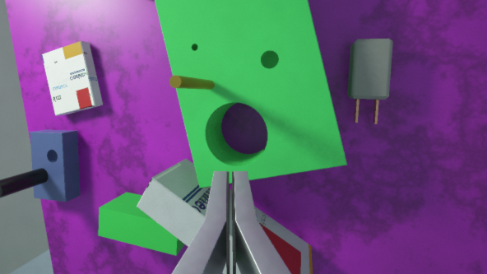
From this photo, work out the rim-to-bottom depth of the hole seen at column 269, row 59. roughly 0.9 cm
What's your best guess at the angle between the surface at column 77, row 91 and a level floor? roughly 0 degrees
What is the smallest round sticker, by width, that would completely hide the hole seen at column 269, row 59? roughly 1.2 cm
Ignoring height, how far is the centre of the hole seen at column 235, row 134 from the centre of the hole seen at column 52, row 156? roughly 19.7 cm
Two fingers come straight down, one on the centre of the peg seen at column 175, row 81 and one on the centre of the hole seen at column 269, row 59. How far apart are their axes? roughly 4.6 cm
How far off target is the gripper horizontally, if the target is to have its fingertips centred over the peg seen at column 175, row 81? roughly 5.9 cm
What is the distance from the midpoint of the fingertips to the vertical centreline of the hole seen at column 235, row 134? roughly 2.1 cm
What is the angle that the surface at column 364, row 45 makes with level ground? roughly 3 degrees
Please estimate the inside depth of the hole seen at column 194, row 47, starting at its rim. roughly 0.9 cm
